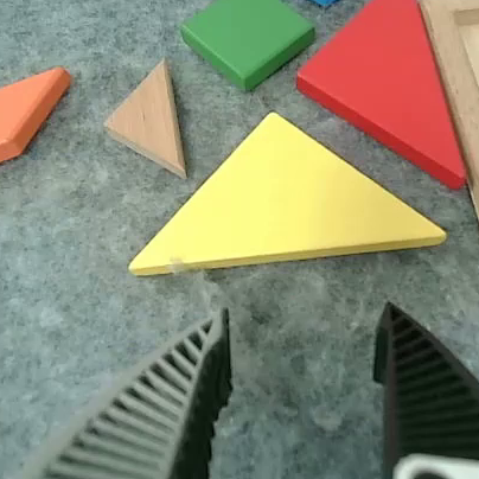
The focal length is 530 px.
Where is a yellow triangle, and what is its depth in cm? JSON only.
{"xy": [282, 205], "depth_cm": 16.3}
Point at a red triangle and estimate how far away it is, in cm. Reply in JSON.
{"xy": [389, 76], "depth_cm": 17.7}
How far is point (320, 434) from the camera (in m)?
0.14
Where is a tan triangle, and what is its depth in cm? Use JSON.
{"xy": [152, 121], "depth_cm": 17.9}
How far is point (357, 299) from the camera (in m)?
0.16
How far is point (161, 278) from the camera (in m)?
0.16
